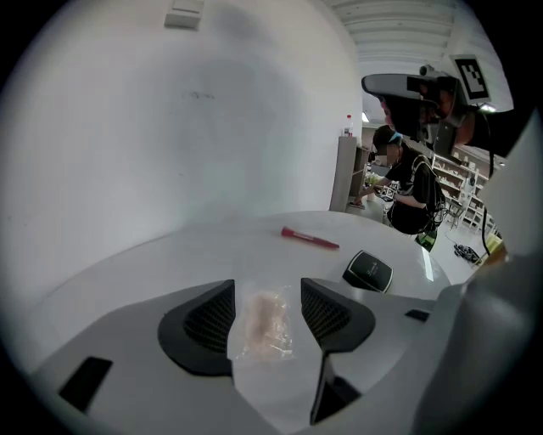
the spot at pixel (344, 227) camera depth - 281 mm
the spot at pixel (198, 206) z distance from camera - 318 mm
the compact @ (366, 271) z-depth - 148 mm
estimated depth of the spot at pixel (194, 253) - 214 mm
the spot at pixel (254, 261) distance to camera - 202 mm
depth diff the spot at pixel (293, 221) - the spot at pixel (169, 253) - 102 mm
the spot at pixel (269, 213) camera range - 529 mm
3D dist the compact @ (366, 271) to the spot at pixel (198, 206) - 384 mm
